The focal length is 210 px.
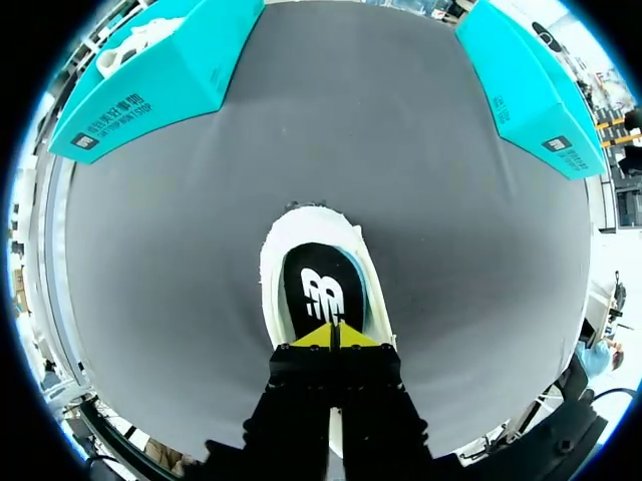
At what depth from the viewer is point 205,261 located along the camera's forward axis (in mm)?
196

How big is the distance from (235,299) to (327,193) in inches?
5.77

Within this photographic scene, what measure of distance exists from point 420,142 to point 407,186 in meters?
0.062

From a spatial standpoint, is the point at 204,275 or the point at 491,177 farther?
the point at 491,177

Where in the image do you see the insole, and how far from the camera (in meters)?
[323, 286], 0.135 meters

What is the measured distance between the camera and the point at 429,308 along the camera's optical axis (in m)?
0.222

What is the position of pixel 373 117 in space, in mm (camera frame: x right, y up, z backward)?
(42, 148, -207)

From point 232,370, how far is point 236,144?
264 millimetres

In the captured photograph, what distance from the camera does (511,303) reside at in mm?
239

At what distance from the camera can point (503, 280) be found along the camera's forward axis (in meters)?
0.234

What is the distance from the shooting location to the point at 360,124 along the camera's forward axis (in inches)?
8.10

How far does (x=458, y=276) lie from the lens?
0.224 meters

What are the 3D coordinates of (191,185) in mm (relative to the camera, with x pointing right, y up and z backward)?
(-166, 69, -191)

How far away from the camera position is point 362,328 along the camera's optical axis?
136 mm

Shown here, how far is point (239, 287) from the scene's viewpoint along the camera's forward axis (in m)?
0.201

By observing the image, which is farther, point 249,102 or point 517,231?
point 517,231

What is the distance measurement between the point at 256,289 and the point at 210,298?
0.059 meters
